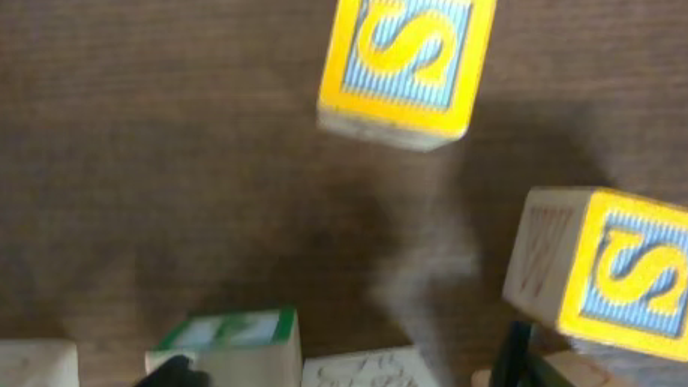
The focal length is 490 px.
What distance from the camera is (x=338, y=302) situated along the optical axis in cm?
12.8

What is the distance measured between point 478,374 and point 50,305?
116mm

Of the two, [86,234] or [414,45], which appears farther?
[86,234]

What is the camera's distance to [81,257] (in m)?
0.125

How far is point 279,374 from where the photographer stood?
9.8 cm

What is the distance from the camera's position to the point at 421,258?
129 mm

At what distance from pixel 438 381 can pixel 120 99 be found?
0.112 m

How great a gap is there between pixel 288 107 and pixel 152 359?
0.069 metres

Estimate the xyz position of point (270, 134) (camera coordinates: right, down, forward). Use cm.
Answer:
(-1.9, -1.5, 12.7)

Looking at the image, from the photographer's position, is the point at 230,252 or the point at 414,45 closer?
the point at 414,45

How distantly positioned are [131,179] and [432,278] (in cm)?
8.4

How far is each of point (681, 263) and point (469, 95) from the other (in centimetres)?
5.5

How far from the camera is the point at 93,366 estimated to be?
12.5 centimetres

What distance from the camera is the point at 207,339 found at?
0.341 feet

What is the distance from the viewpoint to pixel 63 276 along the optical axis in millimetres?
125

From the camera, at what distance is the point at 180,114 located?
0.126 m

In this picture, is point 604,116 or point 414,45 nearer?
point 414,45

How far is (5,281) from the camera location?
12.4 centimetres

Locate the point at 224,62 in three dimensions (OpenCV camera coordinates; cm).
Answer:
(-3.1, -3.4, 12.6)

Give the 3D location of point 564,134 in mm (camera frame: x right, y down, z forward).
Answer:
(58, -16, 131)
